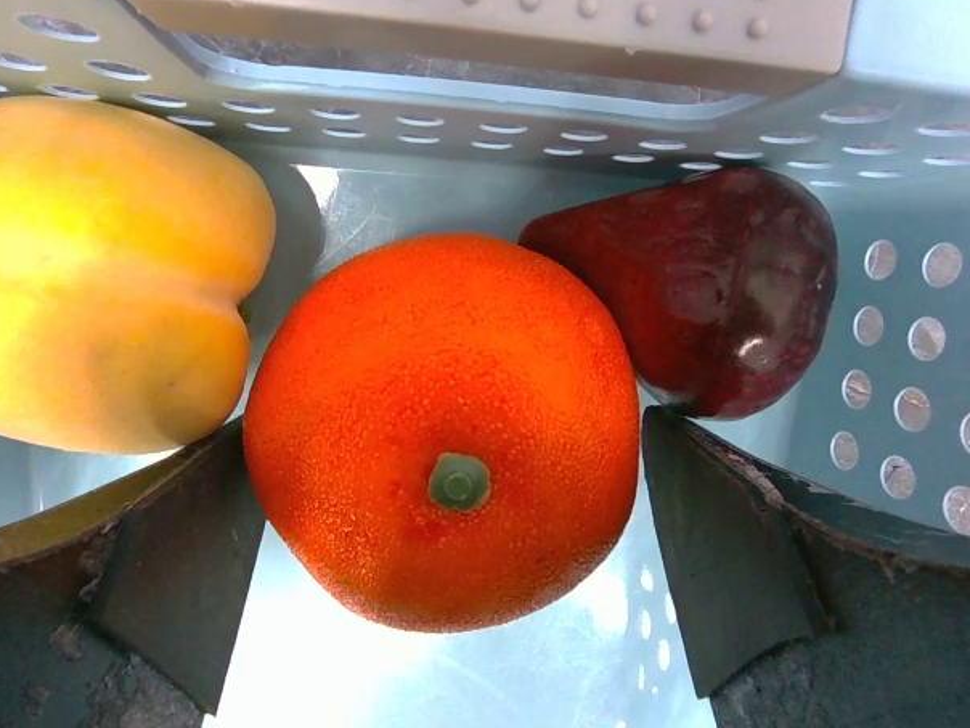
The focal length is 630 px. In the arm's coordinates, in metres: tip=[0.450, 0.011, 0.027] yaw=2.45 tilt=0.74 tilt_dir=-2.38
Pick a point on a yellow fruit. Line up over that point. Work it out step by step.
Yellow fruit: at (89, 272)
Going straight down, the gripper lands at: (455, 422)
Gap right in the picture ≈ -0.057 m
Gap up in the picture ≈ 0.038 m
Picture right, in the arm's axes = (cos(yaw), sin(yaw)) = (cos(2.45), sin(2.45)) = (-0.770, 0.638)
Picture up, in the arm's axes = (-sin(yaw), cos(yaw)) = (-0.638, -0.770)
Move = gap right × picture right + gap up × picture up = -0.057 × (-0.770, 0.638) + 0.038 × (-0.638, -0.770) = (0.020, -0.066) m
New position = tip + move = (0.450, 0.011) + (0.020, -0.066) = (0.470, -0.055) m
Length of the move = √(0.020² + (-0.066)²) = 0.069 m
Lined up before moving (within 0.02 m)? 0.069 ≥ 0.02, so no
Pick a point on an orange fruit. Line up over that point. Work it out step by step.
Orange fruit: at (440, 423)
Going straight down, the gripper lands at: (455, 422)
Gap right in the picture ≈ -0.006 m
Gap up in the picture ≈ 0.014 m
Picture right, in the arm's axes = (cos(yaw), sin(yaw)) = (cos(2.45), sin(2.45)) = (-0.770, 0.638)
Picture up, in the arm's axes = (-sin(yaw), cos(yaw)) = (-0.638, -0.770)
Move = gap right × picture right + gap up × picture up = -0.006 × (-0.770, 0.638) + 0.014 × (-0.638, -0.770) = (-0.004, -0.015) m
New position = tip + move = (0.450, 0.011) + (-0.004, -0.015) = (0.446, -0.004) m
Length of the move = √((-0.004)² + (-0.015)²) = 0.016 m
Lined up before moving (within 0.02 m)? 0.016 < 0.02, so yes
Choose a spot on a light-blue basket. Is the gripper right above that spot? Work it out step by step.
Light-blue basket: at (474, 103)
Going straight down, the gripper lands at: (455, 422)
Gap right in the picture ≈ 0.000 m
Gap up in the picture ≈ 0.063 m
Picture right, in the arm's axes = (cos(yaw), sin(yaw)) = (cos(2.45), sin(2.45)) = (-0.770, 0.638)
Picture up, in the arm's axes = (-sin(yaw), cos(yaw)) = (-0.638, -0.770)
Move = gap right × picture right + gap up × picture up = 0.000 × (-0.770, 0.638) + 0.063 × (-0.638, -0.770) = (-0.040, -0.049) m
New position = tip + move = (0.450, 0.011) + (-0.040, -0.049) = (0.410, -0.038) m
Length of the move = √((-0.040)² + (-0.049)²) = 0.063 m
Lined up (within 0.02 m)? 0.063 ≥ 0.02, so no
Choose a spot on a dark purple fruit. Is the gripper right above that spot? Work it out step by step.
Dark purple fruit: at (697, 302)
Going straight down, the gripper lands at: (455, 422)
Gap right in the picture ≈ 0.041 m
Gap up in the picture ≈ 0.031 m
Picture right, in the arm's axes = (cos(yaw), sin(yaw)) = (cos(2.45), sin(2.45)) = (-0.770, 0.638)
Picture up, in the arm's axes = (-sin(yaw), cos(yaw)) = (-0.638, -0.770)
Move = gap right × picture right + gap up × picture up = 0.041 × (-0.770, 0.638) + 0.031 × (-0.638, -0.770) = (-0.051, 0.002) m
New position = tip + move = (0.450, 0.011) + (-0.051, 0.002) = (0.399, 0.013) m
Length of the move = √((-0.051)² + 0.002²) = 0.051 m
Lined up (within 0.02 m)? 0.051 ≥ 0.02, so no
